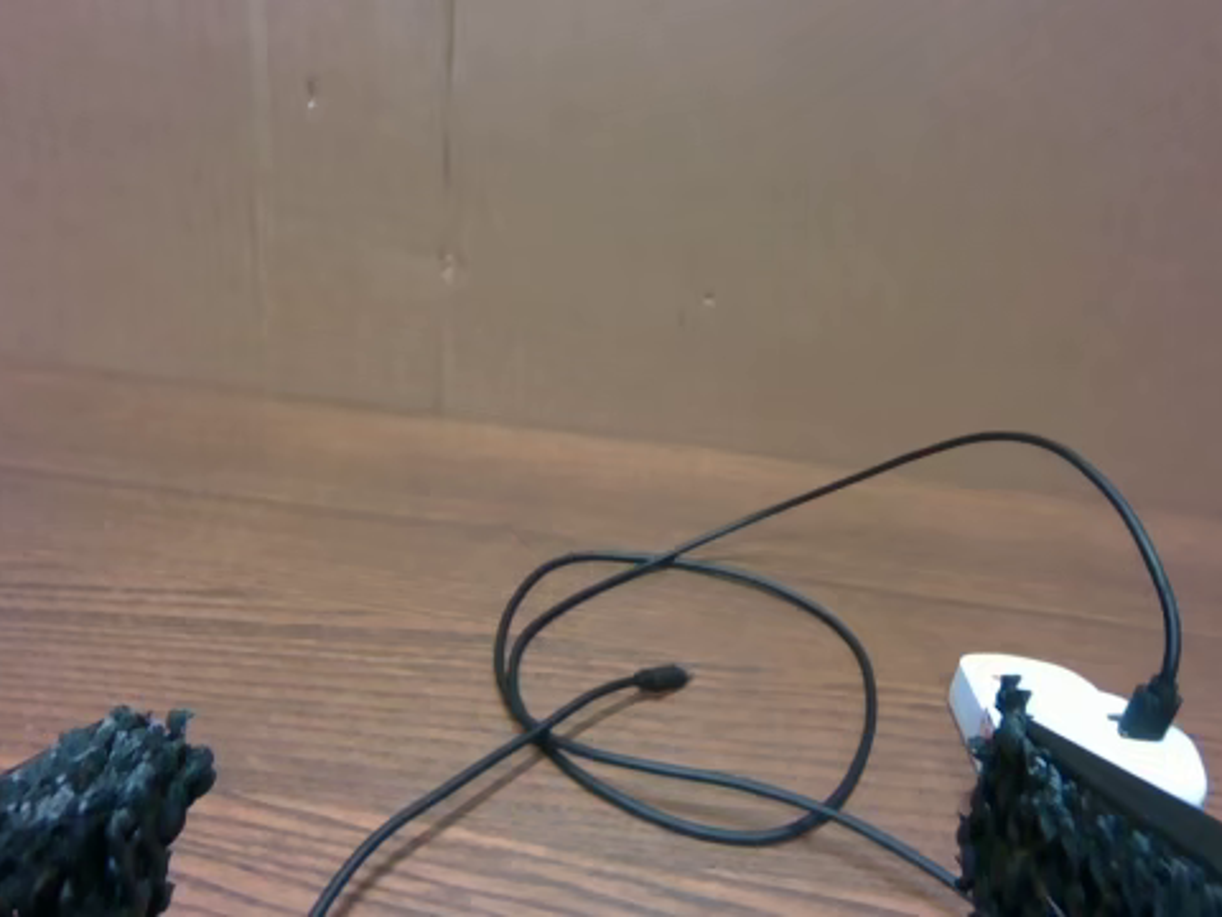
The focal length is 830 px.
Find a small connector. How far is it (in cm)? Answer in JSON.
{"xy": [1157, 699], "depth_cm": 28.3}
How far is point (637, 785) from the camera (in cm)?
32.8
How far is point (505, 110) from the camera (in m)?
0.56
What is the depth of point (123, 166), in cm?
60.9
